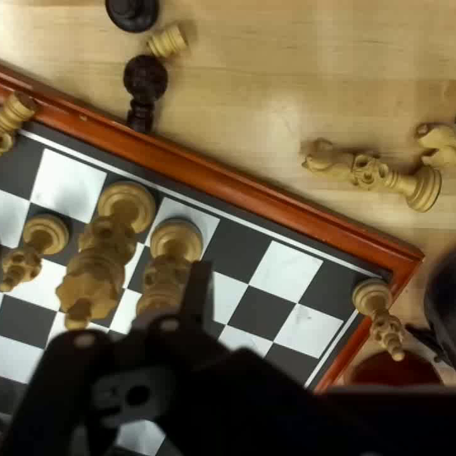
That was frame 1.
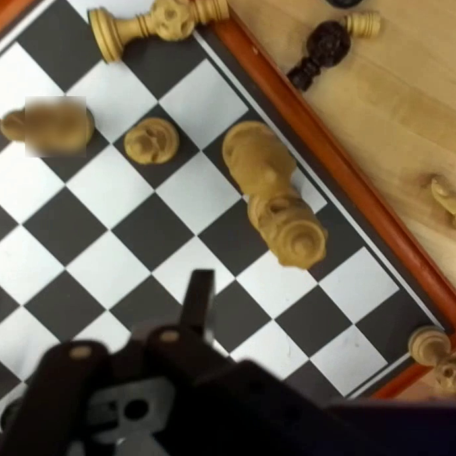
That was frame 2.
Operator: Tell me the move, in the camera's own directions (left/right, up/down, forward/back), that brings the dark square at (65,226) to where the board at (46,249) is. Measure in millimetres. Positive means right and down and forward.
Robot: -13, 15, 3
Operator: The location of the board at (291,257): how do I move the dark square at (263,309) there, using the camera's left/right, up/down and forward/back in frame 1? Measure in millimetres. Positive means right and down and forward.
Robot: 19, -39, -18
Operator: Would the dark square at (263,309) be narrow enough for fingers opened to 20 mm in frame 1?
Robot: No.
